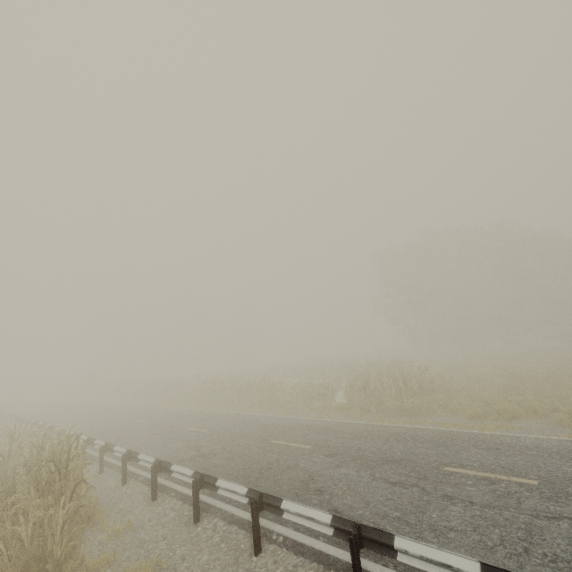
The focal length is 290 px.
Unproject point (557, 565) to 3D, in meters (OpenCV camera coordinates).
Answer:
(3.77, 3.88, 3.98)

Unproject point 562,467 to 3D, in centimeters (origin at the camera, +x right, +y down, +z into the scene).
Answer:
(622, 409, 643)

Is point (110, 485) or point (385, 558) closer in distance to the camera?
point (385, 558)

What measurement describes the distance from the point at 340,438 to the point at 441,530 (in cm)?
538

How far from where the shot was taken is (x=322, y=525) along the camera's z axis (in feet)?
15.4

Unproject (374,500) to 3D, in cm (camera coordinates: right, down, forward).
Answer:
(186, 454, 604)

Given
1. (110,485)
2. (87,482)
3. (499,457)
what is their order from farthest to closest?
1. (110,485)
2. (499,457)
3. (87,482)

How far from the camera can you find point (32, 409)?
1198 inches

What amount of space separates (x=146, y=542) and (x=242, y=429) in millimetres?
7040

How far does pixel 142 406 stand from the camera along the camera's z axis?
80.1 ft

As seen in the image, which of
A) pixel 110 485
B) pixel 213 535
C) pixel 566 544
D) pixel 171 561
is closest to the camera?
pixel 566 544

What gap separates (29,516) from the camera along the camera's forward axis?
5477mm

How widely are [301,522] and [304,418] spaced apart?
9.33 metres

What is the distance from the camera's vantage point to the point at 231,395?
22422 millimetres

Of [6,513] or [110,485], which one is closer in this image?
[6,513]

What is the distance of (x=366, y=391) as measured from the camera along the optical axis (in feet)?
47.4

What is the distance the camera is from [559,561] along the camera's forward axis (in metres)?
4.03

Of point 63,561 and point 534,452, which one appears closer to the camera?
point 63,561

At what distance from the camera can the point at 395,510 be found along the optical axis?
5.62m

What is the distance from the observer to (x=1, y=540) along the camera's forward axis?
5457 mm

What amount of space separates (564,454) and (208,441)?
11146 millimetres
